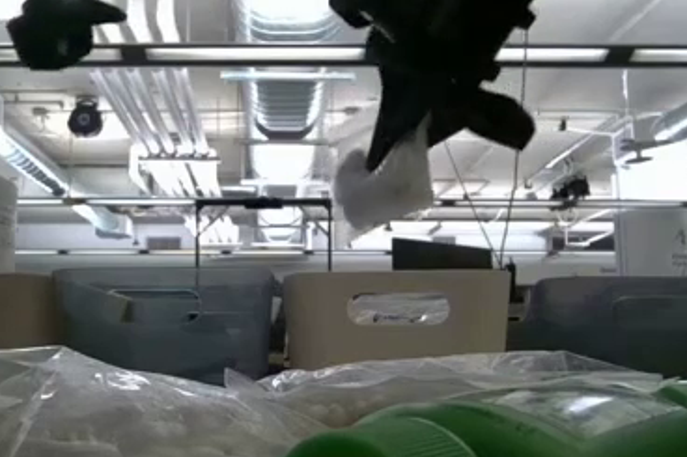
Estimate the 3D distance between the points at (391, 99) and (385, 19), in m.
0.077
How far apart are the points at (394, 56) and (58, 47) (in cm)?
28.7
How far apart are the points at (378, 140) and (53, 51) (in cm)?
29.1
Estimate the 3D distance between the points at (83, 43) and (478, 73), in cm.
33.5
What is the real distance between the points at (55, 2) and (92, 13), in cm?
4.3
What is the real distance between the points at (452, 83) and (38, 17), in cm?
31.7
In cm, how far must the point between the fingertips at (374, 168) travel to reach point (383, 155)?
1.5
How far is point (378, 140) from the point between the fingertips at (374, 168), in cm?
2.1
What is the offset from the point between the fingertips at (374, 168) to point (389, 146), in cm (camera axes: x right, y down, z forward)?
0.8, -1.3, -1.7
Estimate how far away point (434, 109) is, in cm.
44.1
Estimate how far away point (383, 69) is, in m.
0.438
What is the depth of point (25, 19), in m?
0.486
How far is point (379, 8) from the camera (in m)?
0.363
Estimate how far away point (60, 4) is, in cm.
46.8
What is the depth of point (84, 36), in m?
0.531
